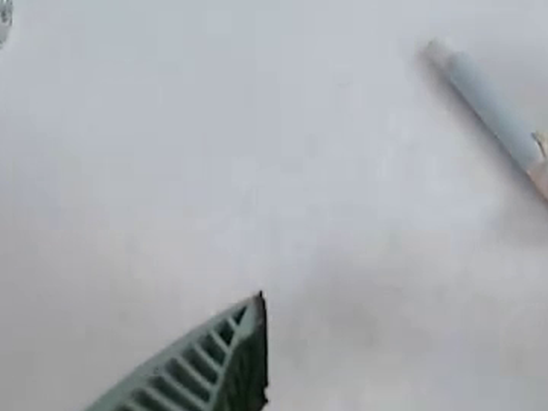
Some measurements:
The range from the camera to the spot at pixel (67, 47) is 308 mm.
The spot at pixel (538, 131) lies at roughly 247 mm from the camera.
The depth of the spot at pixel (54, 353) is 226 mm.
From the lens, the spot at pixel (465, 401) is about 200 mm away.
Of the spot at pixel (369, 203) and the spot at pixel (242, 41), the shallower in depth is the spot at pixel (369, 203).
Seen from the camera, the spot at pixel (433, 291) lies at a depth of 220 mm.
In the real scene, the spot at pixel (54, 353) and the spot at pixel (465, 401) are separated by 129 mm, point to point.
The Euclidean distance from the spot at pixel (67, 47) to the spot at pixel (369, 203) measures 157 mm.
